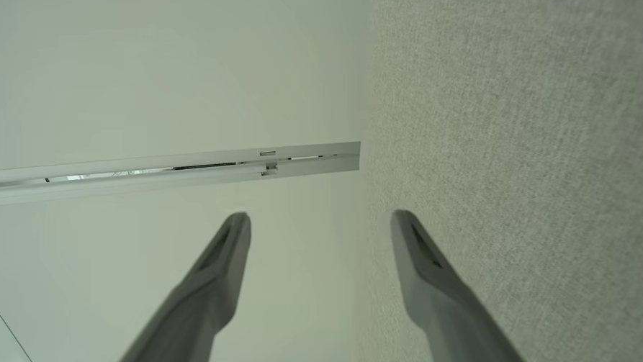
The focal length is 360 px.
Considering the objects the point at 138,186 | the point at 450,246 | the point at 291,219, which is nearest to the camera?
the point at 450,246

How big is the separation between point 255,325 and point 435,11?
1.026 meters

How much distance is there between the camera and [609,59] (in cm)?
11.6

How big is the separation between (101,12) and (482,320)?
2.535ft

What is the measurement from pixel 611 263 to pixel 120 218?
903 millimetres

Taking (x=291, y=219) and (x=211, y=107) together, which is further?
(x=291, y=219)

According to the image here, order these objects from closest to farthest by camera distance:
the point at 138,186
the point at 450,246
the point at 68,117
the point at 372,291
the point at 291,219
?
the point at 450,246
the point at 372,291
the point at 68,117
the point at 138,186
the point at 291,219

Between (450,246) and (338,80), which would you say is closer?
(450,246)

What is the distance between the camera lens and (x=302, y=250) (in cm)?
94.8

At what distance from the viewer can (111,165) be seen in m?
0.754

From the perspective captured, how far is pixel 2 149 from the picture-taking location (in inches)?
27.81

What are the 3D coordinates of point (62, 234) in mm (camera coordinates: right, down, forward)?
(-615, 127, 808)

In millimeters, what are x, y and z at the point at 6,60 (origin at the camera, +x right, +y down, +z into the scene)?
(-588, -227, 633)

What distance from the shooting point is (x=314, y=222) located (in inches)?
35.88

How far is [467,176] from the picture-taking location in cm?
19.8

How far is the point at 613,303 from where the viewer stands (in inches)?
4.79

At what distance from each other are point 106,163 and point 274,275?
0.505 metres

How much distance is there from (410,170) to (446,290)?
19.8 centimetres

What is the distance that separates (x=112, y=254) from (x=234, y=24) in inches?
24.55

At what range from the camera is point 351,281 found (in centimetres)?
102.2

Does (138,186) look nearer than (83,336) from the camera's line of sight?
Yes

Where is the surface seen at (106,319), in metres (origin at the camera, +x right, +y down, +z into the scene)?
(-0.596, 0.385, 0.946)

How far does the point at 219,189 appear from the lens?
829 millimetres
